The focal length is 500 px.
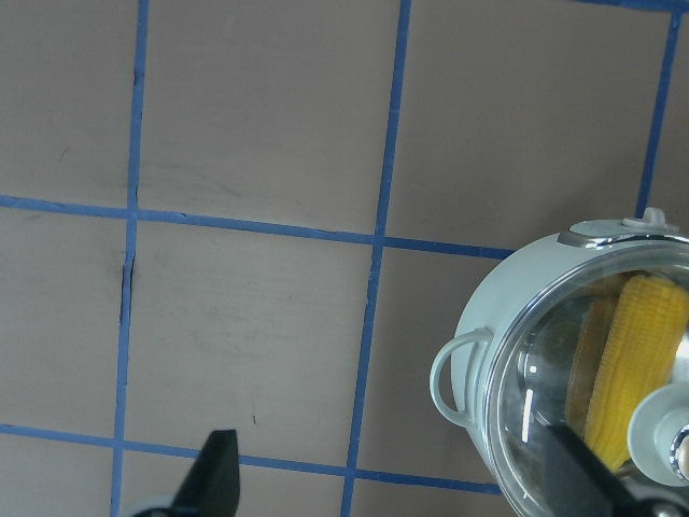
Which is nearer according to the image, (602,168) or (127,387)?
(602,168)

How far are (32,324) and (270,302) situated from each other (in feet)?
0.797

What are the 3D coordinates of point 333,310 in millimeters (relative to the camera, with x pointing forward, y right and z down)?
(488, -16, 52)

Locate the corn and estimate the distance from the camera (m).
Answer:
(631, 362), 0.392 m

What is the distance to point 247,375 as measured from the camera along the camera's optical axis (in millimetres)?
498

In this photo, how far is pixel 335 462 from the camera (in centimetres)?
50.6

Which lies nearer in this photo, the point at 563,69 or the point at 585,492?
the point at 585,492

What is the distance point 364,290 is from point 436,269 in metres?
0.072

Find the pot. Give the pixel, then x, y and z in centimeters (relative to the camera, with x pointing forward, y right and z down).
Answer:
(479, 323), at (39.6, 10.4, 5.3)

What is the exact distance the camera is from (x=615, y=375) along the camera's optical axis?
1.315 ft

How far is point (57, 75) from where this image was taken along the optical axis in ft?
1.542

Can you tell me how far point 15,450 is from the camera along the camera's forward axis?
517 millimetres

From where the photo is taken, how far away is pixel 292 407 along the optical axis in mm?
501

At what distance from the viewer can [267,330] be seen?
1.615ft

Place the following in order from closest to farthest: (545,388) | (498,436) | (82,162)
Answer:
(498,436), (545,388), (82,162)

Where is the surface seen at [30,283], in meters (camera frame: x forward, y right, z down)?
(0.495, -0.317, 0.026)

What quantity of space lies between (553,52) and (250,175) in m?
0.302

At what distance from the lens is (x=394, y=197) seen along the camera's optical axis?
0.473m

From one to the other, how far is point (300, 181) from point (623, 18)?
1.076 feet
